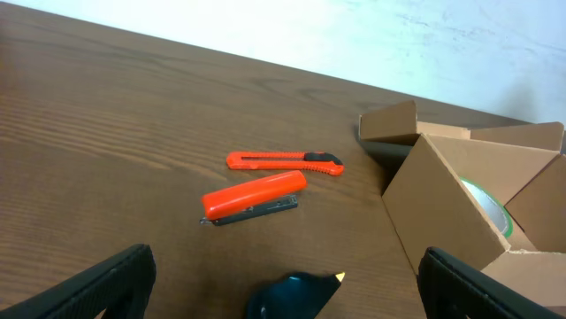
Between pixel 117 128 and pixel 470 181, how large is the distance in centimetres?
43.4

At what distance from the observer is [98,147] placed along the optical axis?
0.32 m

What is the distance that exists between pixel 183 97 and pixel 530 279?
1.449 feet

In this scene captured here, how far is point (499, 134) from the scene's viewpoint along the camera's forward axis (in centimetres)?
40.3

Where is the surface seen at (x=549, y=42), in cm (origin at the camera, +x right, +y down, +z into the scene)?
(50.6, -22.4, 54.5)

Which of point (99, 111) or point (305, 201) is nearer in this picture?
point (305, 201)

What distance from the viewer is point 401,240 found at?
0.30 meters

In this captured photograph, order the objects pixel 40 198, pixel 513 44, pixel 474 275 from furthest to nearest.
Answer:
pixel 513 44
pixel 40 198
pixel 474 275

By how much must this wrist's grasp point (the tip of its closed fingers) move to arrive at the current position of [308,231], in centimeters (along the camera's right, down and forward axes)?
(2.4, 3.9, 19.7)

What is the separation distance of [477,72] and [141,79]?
63.8cm

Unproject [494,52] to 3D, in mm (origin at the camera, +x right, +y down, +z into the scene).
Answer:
(414, -212, 562)

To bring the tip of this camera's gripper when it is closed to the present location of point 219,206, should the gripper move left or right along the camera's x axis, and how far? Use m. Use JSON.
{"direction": "left", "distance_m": 0.057}

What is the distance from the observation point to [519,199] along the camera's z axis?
0.36 m

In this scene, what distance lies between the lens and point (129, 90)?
0.41 metres

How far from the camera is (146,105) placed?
1.280 feet

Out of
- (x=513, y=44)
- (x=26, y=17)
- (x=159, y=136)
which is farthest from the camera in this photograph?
(x=513, y=44)

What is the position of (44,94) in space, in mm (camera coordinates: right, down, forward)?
(-306, -84, 361)

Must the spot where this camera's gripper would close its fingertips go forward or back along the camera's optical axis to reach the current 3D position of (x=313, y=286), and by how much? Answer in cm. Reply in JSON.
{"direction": "forward", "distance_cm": 13.8}

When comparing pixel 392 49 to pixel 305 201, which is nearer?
pixel 305 201

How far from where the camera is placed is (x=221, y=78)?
49.3 centimetres

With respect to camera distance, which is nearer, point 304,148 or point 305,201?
point 305,201

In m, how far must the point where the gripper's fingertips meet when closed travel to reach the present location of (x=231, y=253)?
0.17

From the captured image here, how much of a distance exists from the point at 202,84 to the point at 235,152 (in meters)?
0.18

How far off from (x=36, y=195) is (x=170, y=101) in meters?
0.20

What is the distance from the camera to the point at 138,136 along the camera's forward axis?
1.121ft

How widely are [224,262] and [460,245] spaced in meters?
0.20

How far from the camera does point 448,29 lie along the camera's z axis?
21.18 inches
